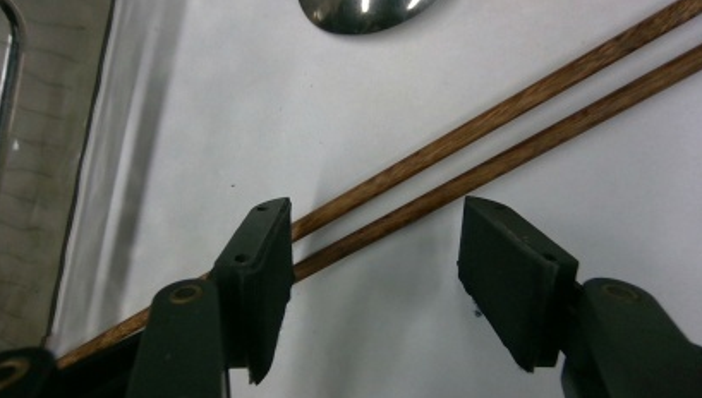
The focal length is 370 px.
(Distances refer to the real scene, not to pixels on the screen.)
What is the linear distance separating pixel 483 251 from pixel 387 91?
6.1 centimetres

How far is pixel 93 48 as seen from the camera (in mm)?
119

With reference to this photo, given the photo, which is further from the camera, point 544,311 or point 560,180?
point 560,180

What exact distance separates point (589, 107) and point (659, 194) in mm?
34

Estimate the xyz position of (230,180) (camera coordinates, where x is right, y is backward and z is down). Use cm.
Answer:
(-4.1, -12.6, -0.6)

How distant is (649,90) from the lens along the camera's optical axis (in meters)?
0.111

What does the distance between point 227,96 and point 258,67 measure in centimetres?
1.4

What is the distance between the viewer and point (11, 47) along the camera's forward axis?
3.73 inches

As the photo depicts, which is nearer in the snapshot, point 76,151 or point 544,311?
point 544,311

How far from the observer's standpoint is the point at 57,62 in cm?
10.8

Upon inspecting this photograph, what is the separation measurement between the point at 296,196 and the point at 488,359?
3.23 inches

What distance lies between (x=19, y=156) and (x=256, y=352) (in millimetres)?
93

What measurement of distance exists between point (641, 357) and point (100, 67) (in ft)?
0.519

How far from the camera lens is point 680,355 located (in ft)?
0.174

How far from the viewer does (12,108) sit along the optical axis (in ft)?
0.323

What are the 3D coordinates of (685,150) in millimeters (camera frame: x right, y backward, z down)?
(101, -113, -15)

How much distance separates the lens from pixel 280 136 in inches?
4.87

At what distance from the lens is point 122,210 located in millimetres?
130

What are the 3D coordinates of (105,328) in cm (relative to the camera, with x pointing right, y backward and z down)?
(-8.9, -13.3, 4.7)

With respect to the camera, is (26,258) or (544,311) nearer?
(544,311)

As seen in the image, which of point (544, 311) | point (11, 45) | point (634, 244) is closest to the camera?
point (544, 311)

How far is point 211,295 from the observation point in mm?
62

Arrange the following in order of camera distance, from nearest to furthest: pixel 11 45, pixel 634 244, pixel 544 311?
pixel 544 311
pixel 11 45
pixel 634 244
